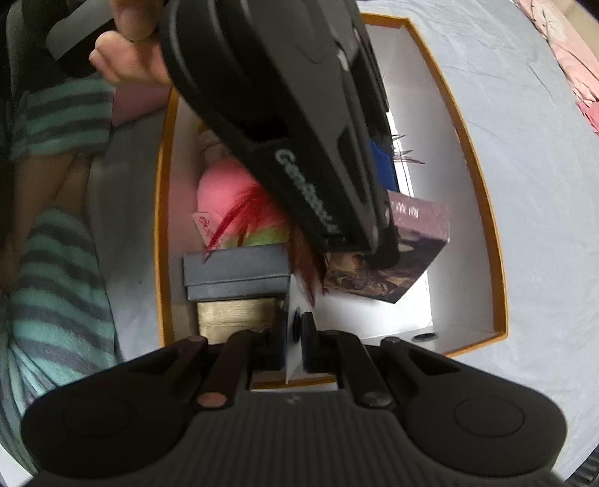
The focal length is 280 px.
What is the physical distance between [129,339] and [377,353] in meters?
0.294

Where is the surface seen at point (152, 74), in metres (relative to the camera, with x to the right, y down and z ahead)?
(-0.057, -0.070, 0.082)

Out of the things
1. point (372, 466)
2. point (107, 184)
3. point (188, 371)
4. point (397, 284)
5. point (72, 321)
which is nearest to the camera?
point (372, 466)

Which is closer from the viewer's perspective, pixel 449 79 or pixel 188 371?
pixel 188 371

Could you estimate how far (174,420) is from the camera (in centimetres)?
4.7

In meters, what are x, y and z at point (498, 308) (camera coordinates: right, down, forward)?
(0.147, 0.039, 0.164)

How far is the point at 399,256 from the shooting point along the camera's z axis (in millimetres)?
155

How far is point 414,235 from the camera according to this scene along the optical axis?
13.8cm

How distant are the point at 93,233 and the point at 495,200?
523 mm

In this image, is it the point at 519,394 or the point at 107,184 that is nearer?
the point at 519,394

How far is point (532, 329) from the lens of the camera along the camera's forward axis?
0.271 metres

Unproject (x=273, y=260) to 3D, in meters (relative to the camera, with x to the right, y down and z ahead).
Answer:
(-0.017, 0.004, 0.196)

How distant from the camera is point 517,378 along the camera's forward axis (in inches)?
10.24

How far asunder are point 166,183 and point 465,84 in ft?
1.480

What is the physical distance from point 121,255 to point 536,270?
0.539 meters

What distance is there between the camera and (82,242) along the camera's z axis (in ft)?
0.882

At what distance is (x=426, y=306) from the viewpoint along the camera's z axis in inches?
10.27

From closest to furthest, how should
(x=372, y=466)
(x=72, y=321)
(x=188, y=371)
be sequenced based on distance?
(x=372, y=466), (x=188, y=371), (x=72, y=321)

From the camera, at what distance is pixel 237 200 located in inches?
8.28

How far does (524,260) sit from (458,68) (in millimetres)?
326

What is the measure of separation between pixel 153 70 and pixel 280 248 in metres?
0.142

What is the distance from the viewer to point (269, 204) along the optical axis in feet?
0.683

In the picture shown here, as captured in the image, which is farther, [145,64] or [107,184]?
[107,184]
